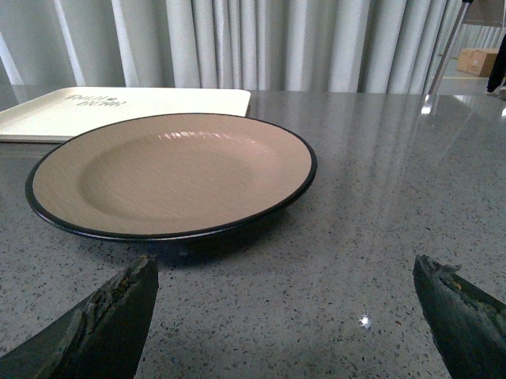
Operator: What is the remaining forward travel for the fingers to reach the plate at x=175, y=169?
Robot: 7.8 inches
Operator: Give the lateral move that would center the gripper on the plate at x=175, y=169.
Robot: left 3.3 inches
